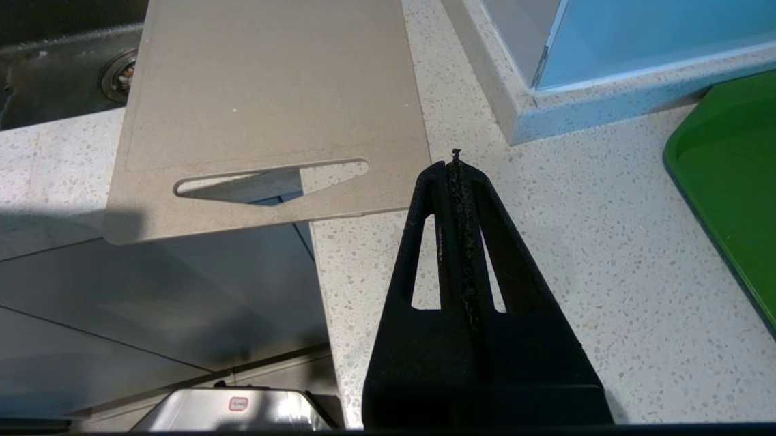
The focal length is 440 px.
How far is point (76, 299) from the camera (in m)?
0.448
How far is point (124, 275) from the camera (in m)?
0.427
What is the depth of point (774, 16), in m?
0.322
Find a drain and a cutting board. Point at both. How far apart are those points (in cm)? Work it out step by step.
Drain: at (115, 82), depth ≈ 66.6 cm
Cutting board: at (276, 86), depth ≈ 39.7 cm
Offset across the image ≈ 33.9 cm
Depth offset = 66.6 - 39.7 = 26.9 cm
Straight-line distance = sqrt(offset across the image^2 + depth offset^2) = sqrt(33.9^2 + 26.9^2) = 43.3 cm
